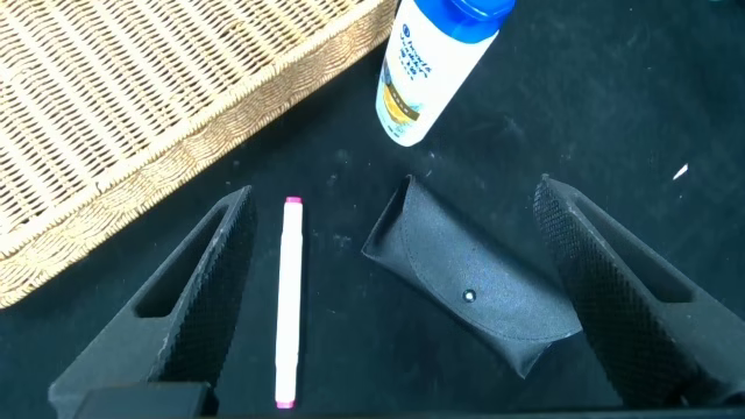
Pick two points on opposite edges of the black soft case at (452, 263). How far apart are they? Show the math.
True size ~ 15.7 cm
Edges: (384, 210), (553, 342)
Size in pixels = sqrt((553 - 384)**2 + (342 - 210)**2) = 214 px
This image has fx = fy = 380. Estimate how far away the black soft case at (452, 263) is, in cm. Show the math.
Depth = focal length * true size / size in pixels = 380 * 15.7 / 214 = 27.9 cm
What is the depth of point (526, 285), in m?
0.27
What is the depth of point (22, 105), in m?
0.28
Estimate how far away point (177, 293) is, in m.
0.08
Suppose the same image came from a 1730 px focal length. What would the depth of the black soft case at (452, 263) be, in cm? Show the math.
Depth = focal length * true size / size in pixels = 1730 * 15.7 / 214 = 126.9 cm
